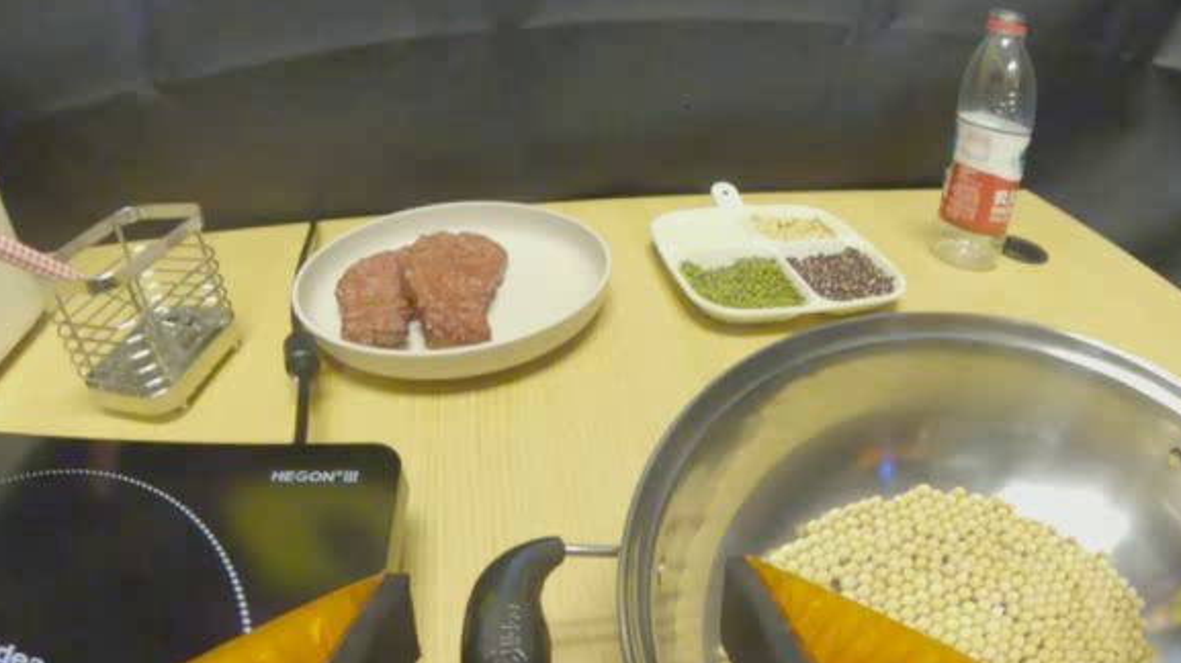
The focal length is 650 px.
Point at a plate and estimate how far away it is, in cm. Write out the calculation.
Location: (551, 293)
Opposite edges: (293, 310), (608, 271)
Span in pixels = √((608 − 293)² + (310 − 271)²) = 317 px
True span ≈ 21.7 cm
Depth = focal length × true span / span in pixels = 650 × 21.7 / 317 = 44.5 cm
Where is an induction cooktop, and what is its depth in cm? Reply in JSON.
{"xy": [60, 563], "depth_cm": 17.7}
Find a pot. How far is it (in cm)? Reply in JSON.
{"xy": [987, 406], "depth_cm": 23.7}
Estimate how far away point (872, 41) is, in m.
0.529
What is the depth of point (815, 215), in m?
0.507
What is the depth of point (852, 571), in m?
0.206
